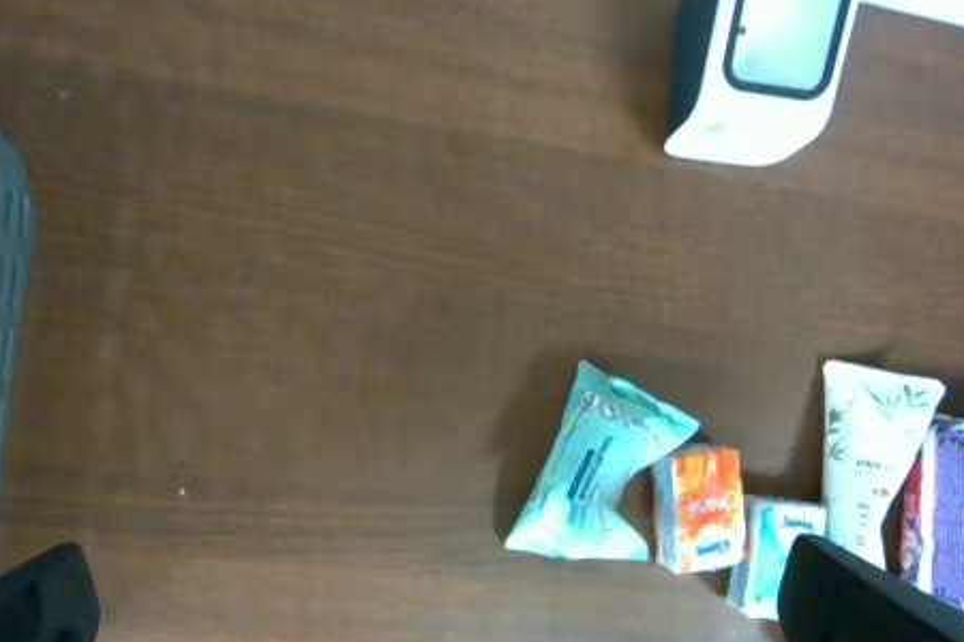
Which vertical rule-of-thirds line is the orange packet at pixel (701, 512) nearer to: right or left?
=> right
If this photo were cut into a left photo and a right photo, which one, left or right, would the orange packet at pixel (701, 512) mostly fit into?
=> right
